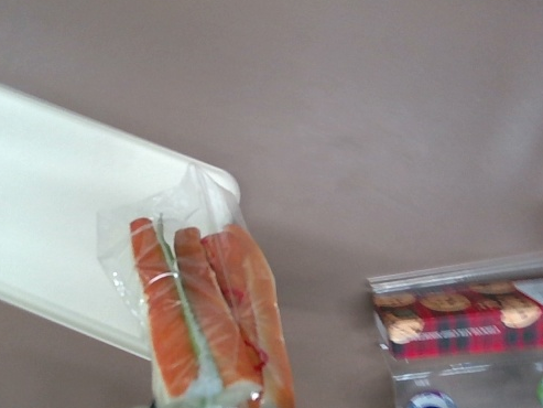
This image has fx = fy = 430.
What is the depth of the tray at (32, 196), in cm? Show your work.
True size: about 27.7 cm
Edges: (32, 314), (107, 125)
Size in the image = sqrt((107 - 32)^2 + (314 - 125)^2) = 203 px
Distance from the camera = focal length * true size / size in the image = 430 * 27.7 / 203 = 58.7 cm
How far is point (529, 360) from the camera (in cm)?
47.9
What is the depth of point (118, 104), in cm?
52.5
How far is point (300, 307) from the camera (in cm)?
53.7
